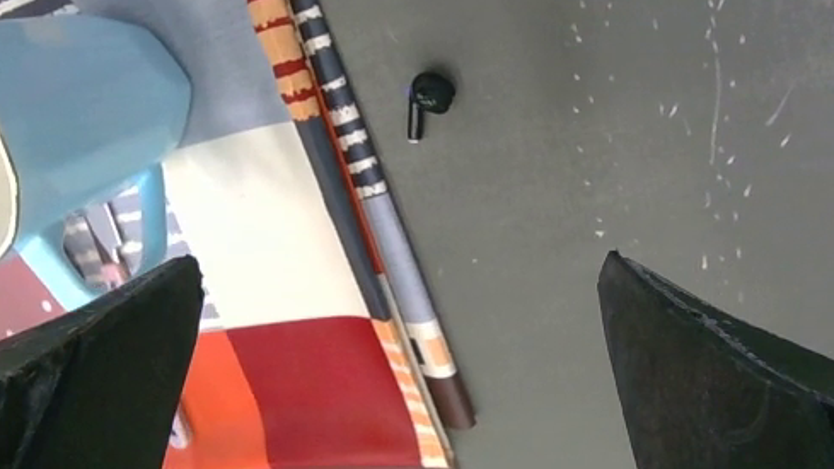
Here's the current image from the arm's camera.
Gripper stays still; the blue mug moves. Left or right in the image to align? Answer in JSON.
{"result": "right"}

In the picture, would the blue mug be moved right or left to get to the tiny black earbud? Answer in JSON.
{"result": "right"}

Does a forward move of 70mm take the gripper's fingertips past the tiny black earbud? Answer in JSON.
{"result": false}

